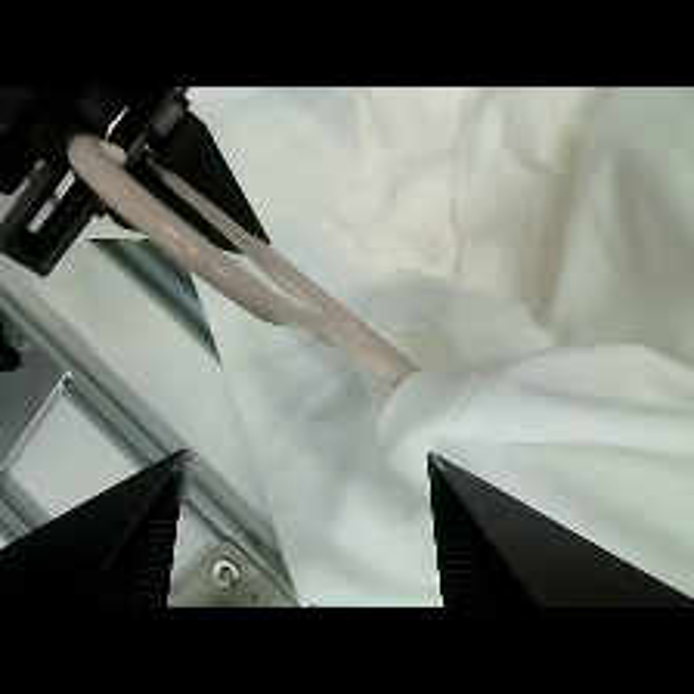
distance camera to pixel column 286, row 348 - 459 mm
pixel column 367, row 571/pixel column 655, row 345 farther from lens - Pixel column 367, row 571
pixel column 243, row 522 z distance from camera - 492 mm
